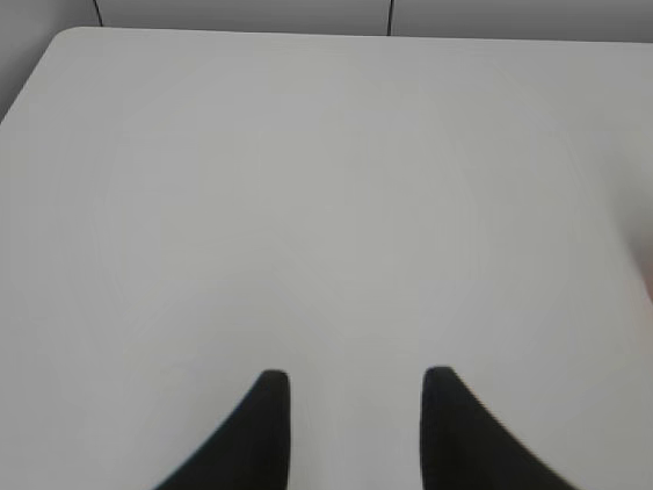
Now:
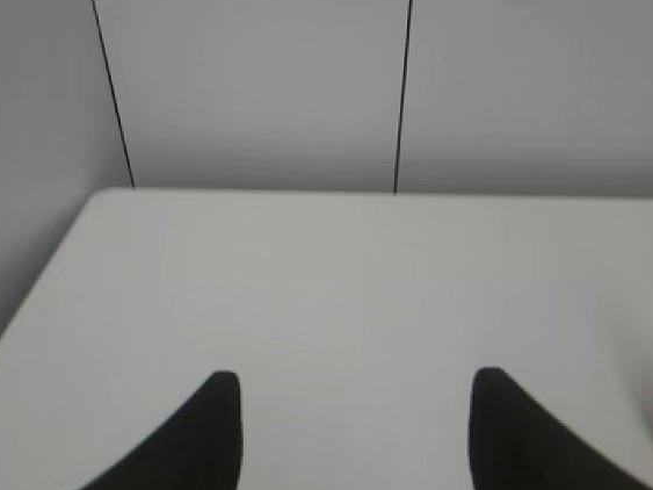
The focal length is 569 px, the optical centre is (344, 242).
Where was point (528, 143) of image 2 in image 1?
out of view
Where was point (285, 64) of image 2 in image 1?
out of view
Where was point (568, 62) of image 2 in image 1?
out of view
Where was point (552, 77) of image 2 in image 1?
out of view
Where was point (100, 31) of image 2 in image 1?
out of view
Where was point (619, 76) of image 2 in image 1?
out of view
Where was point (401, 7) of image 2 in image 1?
out of view
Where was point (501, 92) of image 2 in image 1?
out of view
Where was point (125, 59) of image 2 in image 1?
out of view
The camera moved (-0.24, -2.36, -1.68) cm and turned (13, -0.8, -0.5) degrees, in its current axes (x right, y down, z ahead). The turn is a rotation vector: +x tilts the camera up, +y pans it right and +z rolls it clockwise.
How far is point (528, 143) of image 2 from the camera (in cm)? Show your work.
Match in image 1: out of view, so can't triangulate
Depth by eye ≈ 72.1 cm
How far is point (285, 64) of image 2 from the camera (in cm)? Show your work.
Match in image 1: out of view, so can't triangulate
Depth by eye ≈ 66.4 cm
